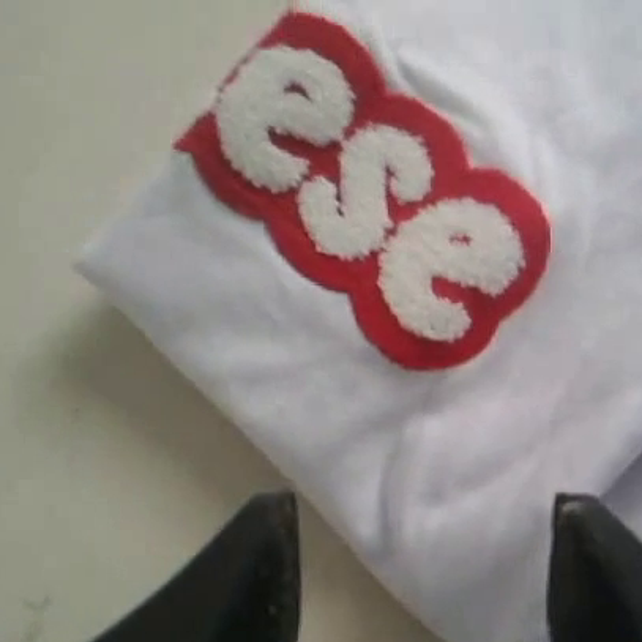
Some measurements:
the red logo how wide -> That'd be about 7.5 cm.
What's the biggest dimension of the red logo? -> Around 13.1 cm long.
